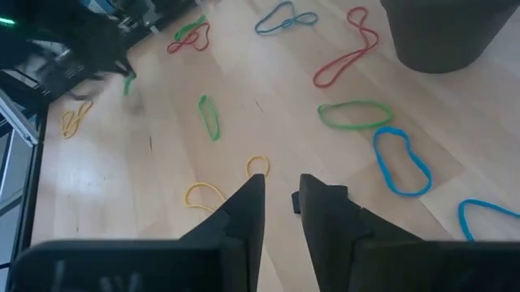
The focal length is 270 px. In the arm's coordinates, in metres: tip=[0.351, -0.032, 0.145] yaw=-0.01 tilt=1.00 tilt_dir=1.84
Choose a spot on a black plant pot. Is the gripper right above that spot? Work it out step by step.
Black plant pot: at (444, 29)
Spot straight below the gripper: (342, 256)
Gap right in the picture ≈ 0.117 m
Gap up in the picture ≈ 0.151 m
Picture right, in the arm's axes = (cos(yaw), sin(yaw)) = (cos(-0.01), sin(-0.01)) = (1.000, -0.010)
Picture up, in the arm's axes = (-sin(yaw), cos(yaw)) = (0.010, 1.000)
Move = gap right × picture right + gap up × picture up = 0.117 × (1.000, -0.010) + 0.151 × (0.010, 1.000) = (0.119, 0.150) m
Goal = tip + move = (0.351, -0.032) + (0.119, 0.150) = (0.470, 0.118) m
Length of the move = √(0.119² + 0.150²) = 0.191 m
Lined up (within 0.02 m)? 0.191 ≥ 0.02, so no
